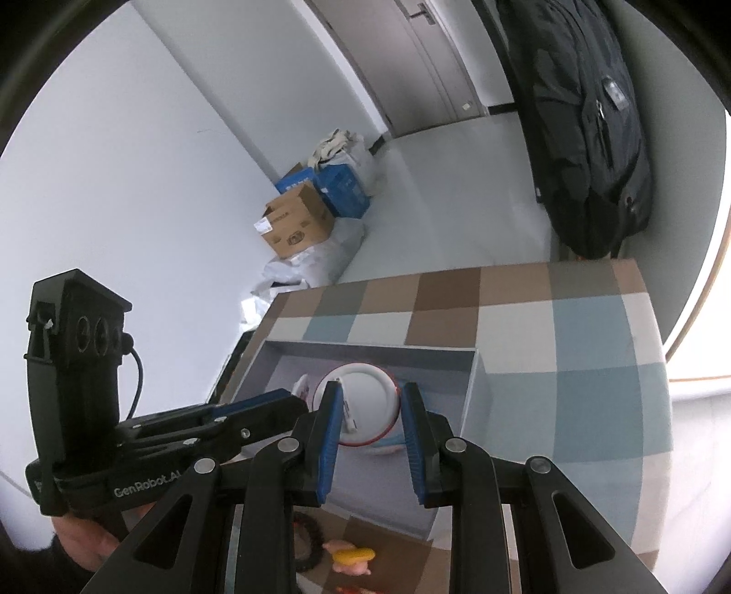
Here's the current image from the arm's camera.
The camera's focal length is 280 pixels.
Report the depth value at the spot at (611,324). 153 millimetres
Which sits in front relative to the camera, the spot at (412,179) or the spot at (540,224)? The spot at (540,224)
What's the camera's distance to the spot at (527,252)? 770 millimetres
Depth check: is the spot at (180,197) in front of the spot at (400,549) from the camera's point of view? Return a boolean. False
